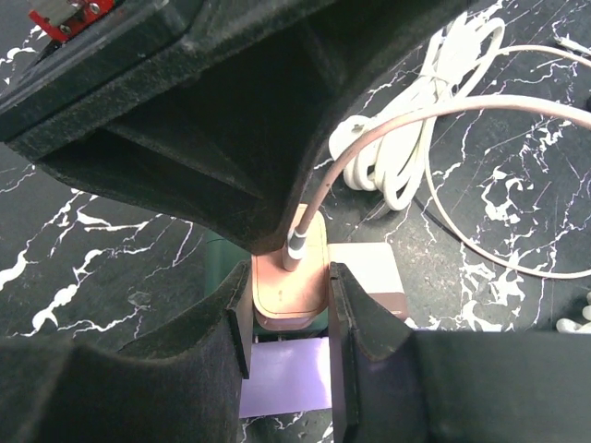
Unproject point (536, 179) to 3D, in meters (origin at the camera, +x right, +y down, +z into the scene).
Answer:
(0.174, -0.030, 0.279)

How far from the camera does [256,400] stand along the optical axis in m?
0.170

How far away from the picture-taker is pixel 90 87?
2.65 inches

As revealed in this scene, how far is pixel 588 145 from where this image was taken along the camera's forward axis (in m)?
0.294

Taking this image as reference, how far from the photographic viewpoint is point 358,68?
0.066 meters

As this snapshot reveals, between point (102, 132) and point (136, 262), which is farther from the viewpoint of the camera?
point (136, 262)

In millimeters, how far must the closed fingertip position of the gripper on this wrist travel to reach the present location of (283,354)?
48

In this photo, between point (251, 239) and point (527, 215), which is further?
point (527, 215)

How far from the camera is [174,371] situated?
56 mm

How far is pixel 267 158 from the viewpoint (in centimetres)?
9.9

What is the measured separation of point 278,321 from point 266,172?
0.058 metres

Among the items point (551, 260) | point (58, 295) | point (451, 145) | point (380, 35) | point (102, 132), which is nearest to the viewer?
point (380, 35)

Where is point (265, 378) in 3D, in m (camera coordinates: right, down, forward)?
(-0.013, 0.068, 0.172)

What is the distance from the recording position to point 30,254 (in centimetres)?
23.8

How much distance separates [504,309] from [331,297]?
18.3cm

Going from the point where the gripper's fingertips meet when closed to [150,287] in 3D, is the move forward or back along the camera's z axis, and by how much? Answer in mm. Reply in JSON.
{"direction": "forward", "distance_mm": 86}

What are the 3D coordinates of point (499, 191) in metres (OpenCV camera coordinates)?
(0.143, -0.021, 0.274)

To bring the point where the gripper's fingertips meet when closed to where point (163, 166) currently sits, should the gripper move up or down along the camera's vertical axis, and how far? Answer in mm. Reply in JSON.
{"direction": "up", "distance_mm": 33}

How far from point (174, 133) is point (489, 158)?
25.9cm

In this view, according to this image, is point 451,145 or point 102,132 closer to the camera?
point 102,132

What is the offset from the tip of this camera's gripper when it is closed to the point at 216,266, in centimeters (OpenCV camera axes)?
(-3.6, 0.2, 3.7)

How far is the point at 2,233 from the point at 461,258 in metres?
0.280

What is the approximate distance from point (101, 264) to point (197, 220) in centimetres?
14.9

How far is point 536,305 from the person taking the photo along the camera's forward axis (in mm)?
246

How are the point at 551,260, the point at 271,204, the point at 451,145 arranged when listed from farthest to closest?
the point at 451,145, the point at 551,260, the point at 271,204

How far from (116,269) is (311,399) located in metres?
0.137

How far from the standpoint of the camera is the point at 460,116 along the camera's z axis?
0.966ft
